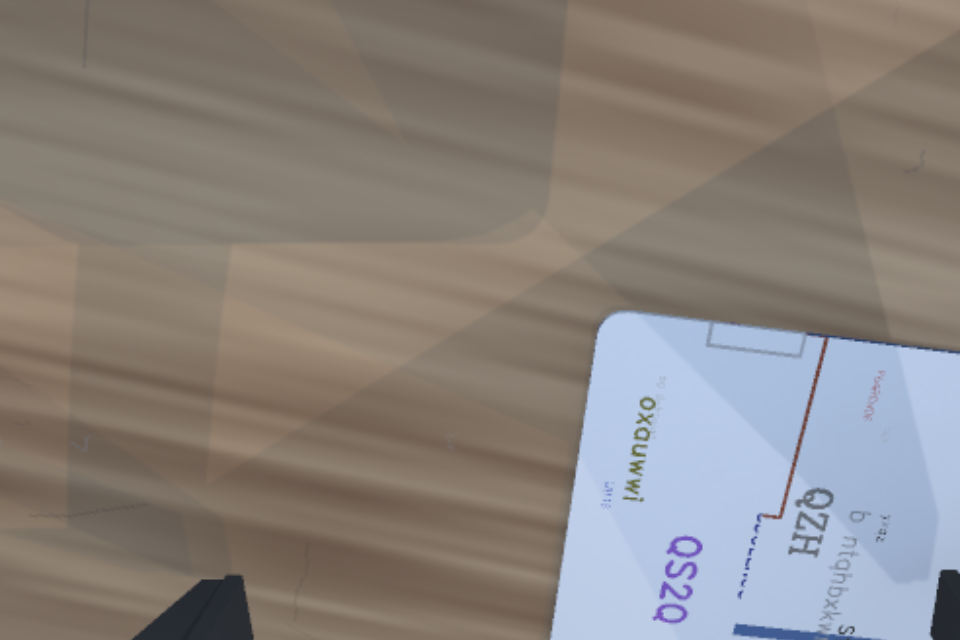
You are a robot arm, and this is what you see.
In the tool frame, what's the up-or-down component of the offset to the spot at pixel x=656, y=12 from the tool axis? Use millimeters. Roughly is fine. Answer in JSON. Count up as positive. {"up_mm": 69}
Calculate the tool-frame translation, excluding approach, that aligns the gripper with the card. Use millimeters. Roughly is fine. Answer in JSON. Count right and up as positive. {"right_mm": 23, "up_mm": 6}
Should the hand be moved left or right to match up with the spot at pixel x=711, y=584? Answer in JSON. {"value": "right"}
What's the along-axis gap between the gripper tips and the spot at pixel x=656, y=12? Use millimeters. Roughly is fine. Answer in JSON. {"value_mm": 5}
